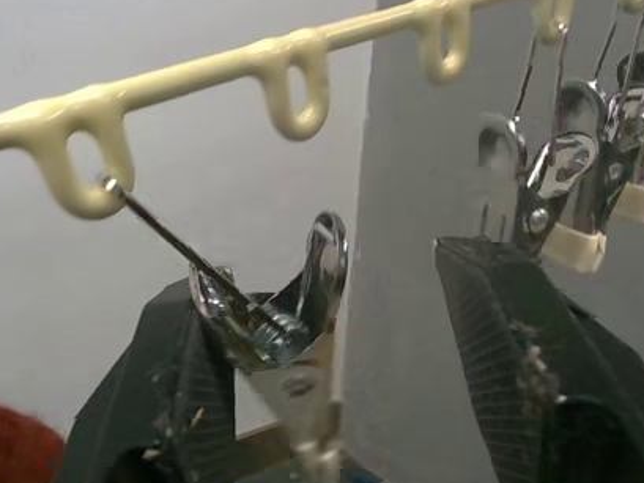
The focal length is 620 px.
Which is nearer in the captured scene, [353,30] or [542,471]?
[542,471]

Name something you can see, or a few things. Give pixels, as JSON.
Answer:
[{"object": "small grey metal clip", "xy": [274, 306]}]

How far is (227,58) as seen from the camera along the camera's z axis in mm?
97

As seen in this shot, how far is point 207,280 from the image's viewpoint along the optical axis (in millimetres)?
90

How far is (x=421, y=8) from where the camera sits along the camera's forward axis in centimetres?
11.6

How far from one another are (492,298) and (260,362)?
0.03 metres

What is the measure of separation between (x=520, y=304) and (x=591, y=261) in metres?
0.11

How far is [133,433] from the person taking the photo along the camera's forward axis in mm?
66

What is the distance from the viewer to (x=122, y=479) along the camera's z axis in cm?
6.5

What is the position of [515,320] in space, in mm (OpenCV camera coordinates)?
(23, 9, 75)

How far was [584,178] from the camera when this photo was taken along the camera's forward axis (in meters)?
0.17

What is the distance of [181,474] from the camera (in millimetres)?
67

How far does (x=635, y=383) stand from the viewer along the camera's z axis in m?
0.07

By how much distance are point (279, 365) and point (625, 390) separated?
0.143 feet

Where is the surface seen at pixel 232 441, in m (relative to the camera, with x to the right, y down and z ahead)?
(-0.013, 0.028, 0.088)

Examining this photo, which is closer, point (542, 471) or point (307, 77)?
point (542, 471)

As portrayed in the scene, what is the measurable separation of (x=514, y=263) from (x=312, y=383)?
0.03 m
